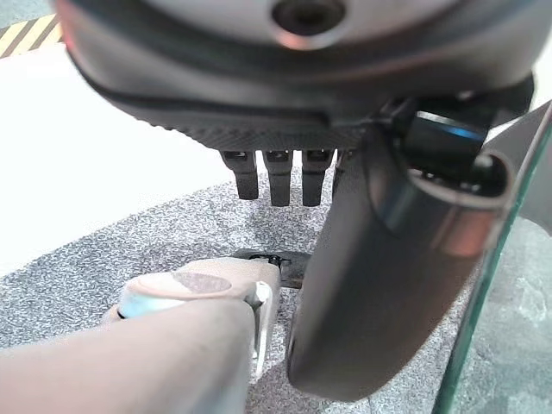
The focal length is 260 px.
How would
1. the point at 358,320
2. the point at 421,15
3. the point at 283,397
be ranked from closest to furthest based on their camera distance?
1. the point at 421,15
2. the point at 358,320
3. the point at 283,397

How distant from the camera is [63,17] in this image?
0.04 meters

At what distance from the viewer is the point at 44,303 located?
0.44 metres

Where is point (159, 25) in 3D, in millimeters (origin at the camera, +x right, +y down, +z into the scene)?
(-22, -33, 45)

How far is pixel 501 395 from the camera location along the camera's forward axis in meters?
0.48

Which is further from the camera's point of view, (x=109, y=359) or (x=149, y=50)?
(x=109, y=359)

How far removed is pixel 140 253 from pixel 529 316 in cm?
75.5

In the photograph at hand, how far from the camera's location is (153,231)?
47.4 cm

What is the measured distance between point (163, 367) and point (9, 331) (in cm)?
55.5

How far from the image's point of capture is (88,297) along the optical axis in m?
0.45

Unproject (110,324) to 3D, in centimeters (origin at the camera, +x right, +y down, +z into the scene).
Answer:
(-7.8, 4.7, 11.3)

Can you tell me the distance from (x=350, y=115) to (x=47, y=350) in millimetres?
117

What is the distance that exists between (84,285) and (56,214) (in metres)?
0.14

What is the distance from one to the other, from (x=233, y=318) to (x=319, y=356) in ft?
0.28

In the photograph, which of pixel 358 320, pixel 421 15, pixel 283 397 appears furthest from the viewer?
pixel 283 397

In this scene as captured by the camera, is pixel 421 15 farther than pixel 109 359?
No

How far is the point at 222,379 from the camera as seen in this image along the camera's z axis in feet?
0.39

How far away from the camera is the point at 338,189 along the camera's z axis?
0.07m

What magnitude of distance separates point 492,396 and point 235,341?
592 millimetres

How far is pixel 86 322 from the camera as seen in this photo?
439mm

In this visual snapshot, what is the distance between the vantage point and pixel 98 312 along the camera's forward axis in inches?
17.48

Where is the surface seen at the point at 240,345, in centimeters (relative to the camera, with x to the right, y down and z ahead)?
(-2.7, 7.1, 14.4)

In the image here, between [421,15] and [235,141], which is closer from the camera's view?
[421,15]
